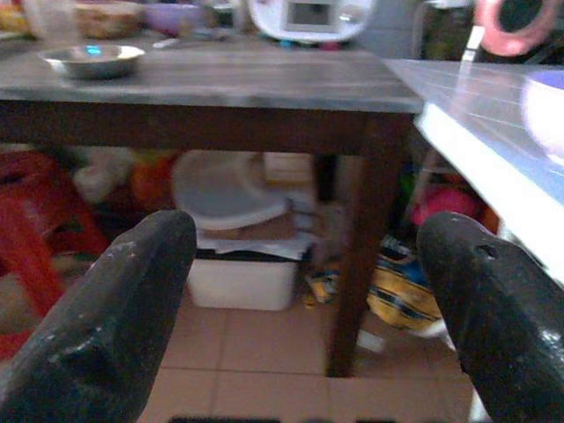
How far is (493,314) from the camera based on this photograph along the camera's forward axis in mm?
67

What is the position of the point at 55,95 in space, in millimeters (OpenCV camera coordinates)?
(-306, -155, 482)

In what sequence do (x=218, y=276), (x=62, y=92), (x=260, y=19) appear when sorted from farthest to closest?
(x=218, y=276), (x=260, y=19), (x=62, y=92)

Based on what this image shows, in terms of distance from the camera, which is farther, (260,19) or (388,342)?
(388,342)

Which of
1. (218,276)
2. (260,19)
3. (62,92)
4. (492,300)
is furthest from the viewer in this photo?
(218,276)

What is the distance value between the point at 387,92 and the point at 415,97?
0.04 m

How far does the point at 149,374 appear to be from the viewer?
0.236ft

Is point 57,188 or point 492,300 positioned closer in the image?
point 492,300

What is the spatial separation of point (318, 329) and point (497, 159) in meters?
0.78

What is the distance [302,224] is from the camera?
96.9cm

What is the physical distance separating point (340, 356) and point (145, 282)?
0.85 meters

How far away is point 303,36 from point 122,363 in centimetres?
84.1

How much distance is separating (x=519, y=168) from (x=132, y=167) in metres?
1.06

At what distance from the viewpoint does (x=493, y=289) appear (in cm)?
6.8

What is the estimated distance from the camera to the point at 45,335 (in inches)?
2.26

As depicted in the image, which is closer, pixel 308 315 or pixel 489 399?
pixel 489 399

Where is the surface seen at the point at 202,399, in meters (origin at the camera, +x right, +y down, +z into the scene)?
(-0.192, 0.449, 0.852)

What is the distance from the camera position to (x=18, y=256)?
0.77 meters

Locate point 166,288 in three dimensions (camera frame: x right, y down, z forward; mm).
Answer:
(-26, 17, 79)

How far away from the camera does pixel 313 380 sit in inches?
34.87

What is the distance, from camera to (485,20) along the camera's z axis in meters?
0.70

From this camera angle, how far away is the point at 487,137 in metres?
0.37
